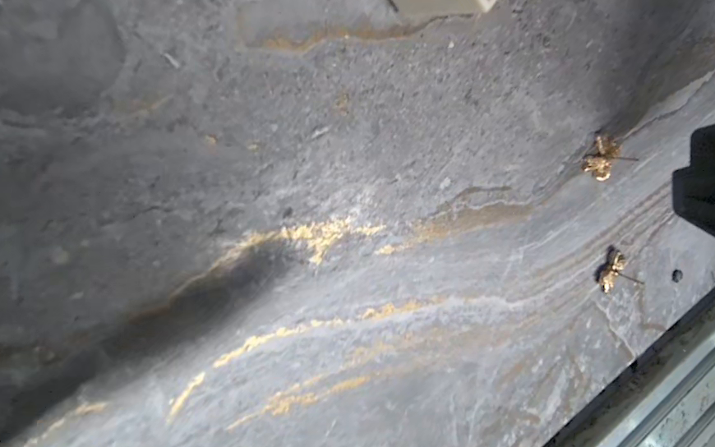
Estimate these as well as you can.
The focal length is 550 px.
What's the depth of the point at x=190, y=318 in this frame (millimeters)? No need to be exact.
about 129 mm
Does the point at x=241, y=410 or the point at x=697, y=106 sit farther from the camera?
the point at x=697, y=106
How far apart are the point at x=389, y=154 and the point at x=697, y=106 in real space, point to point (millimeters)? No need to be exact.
about 150 mm
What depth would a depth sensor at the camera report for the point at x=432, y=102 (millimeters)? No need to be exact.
about 150 mm
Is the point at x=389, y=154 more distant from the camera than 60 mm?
yes
